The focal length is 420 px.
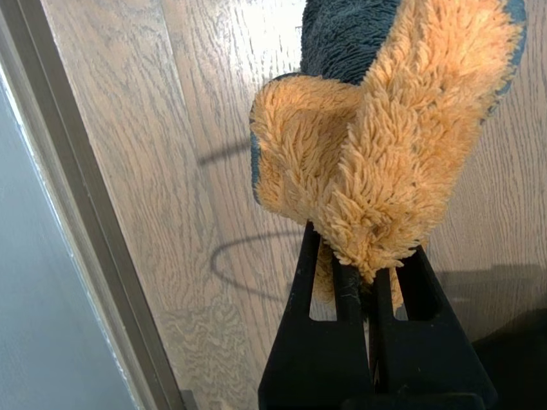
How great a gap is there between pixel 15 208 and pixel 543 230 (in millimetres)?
594

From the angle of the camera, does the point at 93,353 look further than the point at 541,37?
Yes

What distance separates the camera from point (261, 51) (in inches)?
18.08

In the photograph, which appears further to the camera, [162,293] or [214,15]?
[162,293]

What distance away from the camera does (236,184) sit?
525 mm

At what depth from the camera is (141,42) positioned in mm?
468

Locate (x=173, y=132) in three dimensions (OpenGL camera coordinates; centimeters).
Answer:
(-11.4, 8.4, -50.7)

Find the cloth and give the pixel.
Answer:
[382,130]

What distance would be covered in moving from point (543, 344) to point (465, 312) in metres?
0.10

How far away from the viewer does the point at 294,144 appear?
0.369 ft

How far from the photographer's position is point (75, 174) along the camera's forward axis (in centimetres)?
49.2

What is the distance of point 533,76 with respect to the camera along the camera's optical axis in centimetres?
43.3

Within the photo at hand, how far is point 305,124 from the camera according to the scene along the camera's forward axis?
111 millimetres

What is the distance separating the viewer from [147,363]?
0.60m

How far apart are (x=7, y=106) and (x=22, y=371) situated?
0.26 m

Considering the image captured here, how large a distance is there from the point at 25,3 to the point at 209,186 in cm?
25.5

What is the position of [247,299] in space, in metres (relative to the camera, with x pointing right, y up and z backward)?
(-0.035, -0.132, -0.594)
